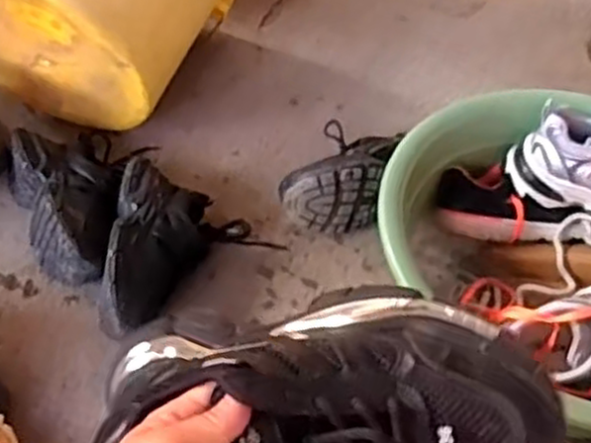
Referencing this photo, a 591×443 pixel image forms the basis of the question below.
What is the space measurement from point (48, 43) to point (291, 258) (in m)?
0.426

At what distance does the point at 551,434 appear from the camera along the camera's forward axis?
363 mm

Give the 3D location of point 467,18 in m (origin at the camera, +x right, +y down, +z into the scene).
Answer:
(0.291, -0.352, 1.358)

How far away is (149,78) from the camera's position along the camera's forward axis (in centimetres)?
102.4

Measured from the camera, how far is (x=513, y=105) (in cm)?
95.3

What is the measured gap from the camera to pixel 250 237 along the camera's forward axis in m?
1.023

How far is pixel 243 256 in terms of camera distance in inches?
39.80

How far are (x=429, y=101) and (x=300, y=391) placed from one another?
926 millimetres

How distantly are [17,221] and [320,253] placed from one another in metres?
0.409

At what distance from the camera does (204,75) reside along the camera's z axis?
1.214 m

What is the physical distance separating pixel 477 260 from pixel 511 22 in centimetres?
55.2

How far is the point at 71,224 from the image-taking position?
0.899 meters

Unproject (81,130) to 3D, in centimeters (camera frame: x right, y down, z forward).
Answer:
(-31.8, -13.6, 111.0)

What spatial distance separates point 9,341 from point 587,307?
64.4 centimetres

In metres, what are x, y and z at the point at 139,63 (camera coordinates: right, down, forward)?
(-0.207, -0.208, 0.990)

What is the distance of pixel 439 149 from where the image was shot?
0.940 meters

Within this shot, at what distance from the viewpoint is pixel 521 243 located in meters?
0.988

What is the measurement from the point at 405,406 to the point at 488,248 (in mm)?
649
